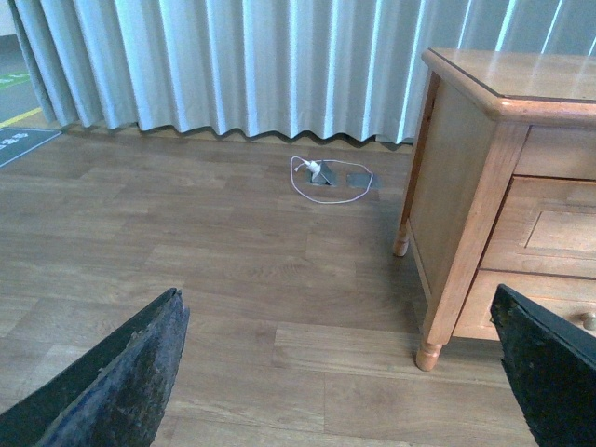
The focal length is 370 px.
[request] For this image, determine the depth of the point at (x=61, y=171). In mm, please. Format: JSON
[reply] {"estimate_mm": 1412}
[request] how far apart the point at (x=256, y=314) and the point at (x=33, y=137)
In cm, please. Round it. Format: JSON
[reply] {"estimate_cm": 155}
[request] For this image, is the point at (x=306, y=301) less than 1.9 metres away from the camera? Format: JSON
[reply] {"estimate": true}
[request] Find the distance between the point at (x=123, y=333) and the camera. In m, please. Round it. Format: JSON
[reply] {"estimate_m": 0.08}
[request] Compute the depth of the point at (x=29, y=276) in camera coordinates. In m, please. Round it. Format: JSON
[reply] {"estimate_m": 0.92}
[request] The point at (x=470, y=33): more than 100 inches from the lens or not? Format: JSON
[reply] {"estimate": false}
